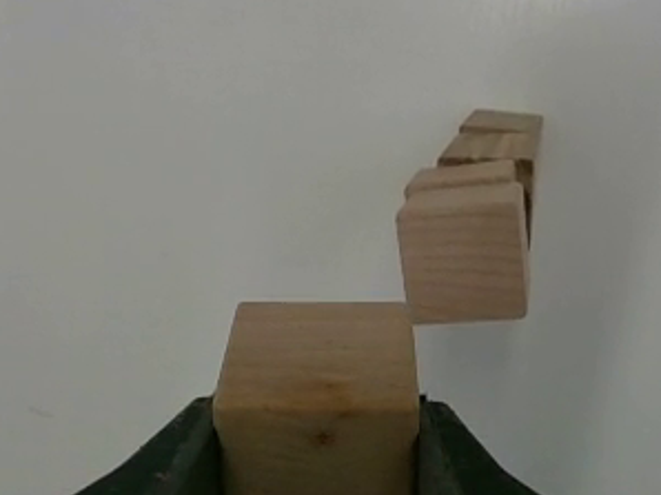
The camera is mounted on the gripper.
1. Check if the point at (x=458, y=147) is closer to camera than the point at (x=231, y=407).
No.
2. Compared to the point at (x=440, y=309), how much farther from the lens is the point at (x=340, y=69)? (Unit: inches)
Approx. 6.7 inches.
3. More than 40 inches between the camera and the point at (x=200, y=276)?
No.
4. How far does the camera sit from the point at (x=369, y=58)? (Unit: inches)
Approx. 15.2 inches.
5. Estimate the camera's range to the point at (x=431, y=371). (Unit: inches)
Approx. 16.4 inches.
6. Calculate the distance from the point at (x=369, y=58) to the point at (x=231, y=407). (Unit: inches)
Approx. 11.1 inches.
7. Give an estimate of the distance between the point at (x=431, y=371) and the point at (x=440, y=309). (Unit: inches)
Approx. 7.9 inches.
